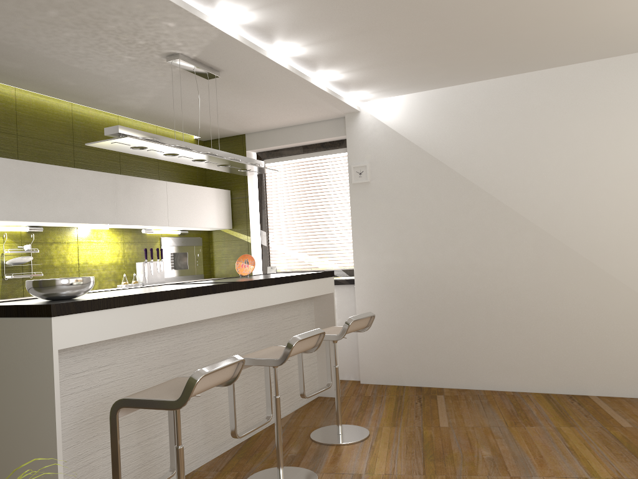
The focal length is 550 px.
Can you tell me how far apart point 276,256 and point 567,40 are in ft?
11.6

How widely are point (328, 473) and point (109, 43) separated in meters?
2.93

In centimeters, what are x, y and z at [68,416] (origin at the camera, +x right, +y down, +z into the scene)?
(-119, 84, 261)

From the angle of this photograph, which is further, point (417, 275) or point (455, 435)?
point (417, 275)

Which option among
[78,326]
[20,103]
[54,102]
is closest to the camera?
[78,326]

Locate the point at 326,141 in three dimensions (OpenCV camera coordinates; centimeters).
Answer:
(8, -104, 588)

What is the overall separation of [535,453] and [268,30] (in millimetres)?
3134

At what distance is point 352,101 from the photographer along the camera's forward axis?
5.37 m

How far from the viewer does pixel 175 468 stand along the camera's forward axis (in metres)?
2.61

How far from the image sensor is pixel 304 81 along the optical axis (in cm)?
440

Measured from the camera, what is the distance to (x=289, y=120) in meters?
5.64

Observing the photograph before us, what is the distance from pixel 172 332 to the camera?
3310 mm

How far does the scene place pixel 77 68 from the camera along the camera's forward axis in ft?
12.6

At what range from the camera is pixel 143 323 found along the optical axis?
281 centimetres

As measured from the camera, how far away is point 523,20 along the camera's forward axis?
3.65 m

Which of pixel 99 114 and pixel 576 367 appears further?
pixel 99 114

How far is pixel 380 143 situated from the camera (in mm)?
5345

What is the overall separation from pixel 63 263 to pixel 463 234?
3449 mm

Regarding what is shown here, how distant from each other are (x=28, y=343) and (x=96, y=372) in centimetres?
47

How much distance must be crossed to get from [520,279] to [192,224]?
315cm

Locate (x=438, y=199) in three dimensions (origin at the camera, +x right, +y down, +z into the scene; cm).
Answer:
(111, -37, 510)

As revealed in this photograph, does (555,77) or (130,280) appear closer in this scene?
(555,77)

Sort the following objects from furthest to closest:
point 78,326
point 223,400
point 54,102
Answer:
point 54,102 → point 223,400 → point 78,326
